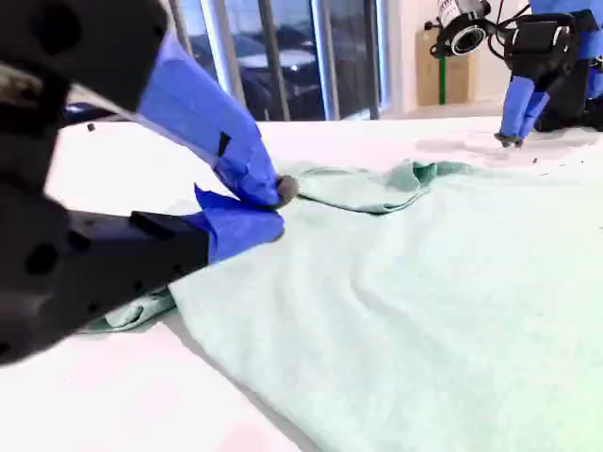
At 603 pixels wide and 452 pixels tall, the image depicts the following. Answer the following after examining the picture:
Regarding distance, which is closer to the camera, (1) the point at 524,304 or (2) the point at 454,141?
(1) the point at 524,304

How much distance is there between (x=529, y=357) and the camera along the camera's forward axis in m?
0.139

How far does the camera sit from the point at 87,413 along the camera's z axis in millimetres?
145

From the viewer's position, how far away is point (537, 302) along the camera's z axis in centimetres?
16.2

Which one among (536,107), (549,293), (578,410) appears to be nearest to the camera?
(578,410)

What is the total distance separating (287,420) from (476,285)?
0.096 m

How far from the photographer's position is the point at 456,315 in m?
0.160

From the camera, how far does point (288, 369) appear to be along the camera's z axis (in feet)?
0.473

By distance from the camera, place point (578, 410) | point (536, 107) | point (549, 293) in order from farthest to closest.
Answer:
point (536, 107)
point (549, 293)
point (578, 410)

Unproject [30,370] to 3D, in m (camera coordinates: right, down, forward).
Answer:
(-0.118, 0.068, 0.169)

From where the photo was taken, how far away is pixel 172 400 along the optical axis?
14.5cm

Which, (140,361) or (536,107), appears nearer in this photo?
(140,361)

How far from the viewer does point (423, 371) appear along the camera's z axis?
138 millimetres

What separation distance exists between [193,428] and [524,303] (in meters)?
0.129

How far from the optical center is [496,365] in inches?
5.36

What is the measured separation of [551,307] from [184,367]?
0.474ft

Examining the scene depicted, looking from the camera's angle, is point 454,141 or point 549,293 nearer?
point 549,293

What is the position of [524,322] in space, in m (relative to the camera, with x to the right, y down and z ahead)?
(0.075, 0.043, 0.153)

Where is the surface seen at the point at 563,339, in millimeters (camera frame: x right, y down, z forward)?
(84, 47, 145)

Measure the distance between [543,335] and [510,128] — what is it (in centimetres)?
22.7

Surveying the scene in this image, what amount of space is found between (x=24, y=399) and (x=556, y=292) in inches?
8.22

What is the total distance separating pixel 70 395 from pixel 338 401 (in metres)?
0.102

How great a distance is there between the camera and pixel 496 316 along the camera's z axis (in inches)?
6.15
